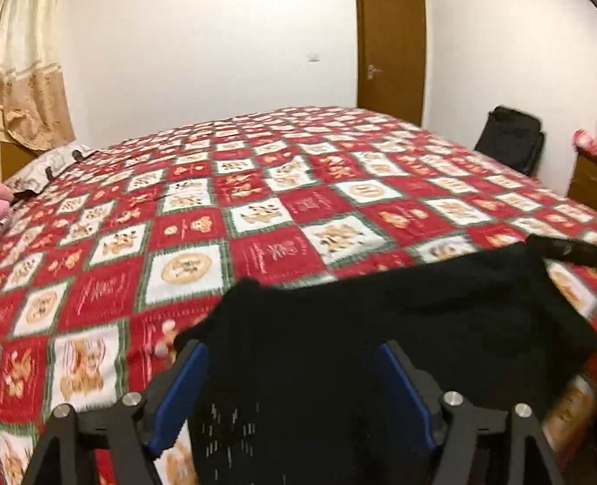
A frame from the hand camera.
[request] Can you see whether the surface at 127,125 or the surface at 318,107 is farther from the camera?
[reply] the surface at 127,125
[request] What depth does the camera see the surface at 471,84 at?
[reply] about 1.84 meters
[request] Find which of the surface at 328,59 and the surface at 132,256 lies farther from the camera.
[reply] the surface at 328,59
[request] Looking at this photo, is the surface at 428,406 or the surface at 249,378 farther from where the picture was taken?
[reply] the surface at 249,378
